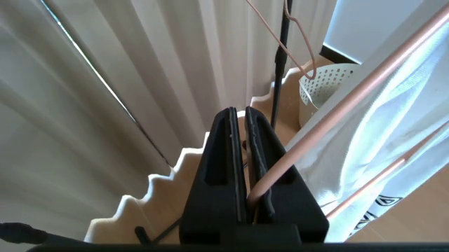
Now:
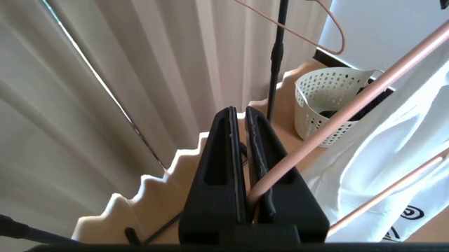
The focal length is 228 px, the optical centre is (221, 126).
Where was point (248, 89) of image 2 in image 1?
[252, 87]
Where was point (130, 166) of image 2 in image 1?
[137, 166]
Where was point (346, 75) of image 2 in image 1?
[351, 71]
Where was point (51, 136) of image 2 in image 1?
[60, 139]
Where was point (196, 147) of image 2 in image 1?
[201, 145]
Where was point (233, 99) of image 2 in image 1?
[238, 95]
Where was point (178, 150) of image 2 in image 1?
[183, 149]
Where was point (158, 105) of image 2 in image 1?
[163, 105]
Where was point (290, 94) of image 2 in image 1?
[295, 91]
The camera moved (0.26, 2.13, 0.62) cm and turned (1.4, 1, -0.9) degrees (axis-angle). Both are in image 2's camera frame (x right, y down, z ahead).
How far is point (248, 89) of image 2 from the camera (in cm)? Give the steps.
In image 1: (252, 87)
Lens distortion: small
Without the rotation = (252, 87) rotated by (-1.4, -1, 0.9) degrees = (248, 93)
Parallax in y = 93 − 89 = 4 px, too small to triangulate
Depth ≈ 125.8 cm
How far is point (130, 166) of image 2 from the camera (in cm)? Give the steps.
In image 1: (137, 166)
Lens distortion: small
Without the rotation = (137, 166) rotated by (-1.4, -1, 0.9) degrees = (131, 171)
Parallax in y = 171 − 166 = 5 px, too small to triangulate
Depth ≈ 108.3 cm
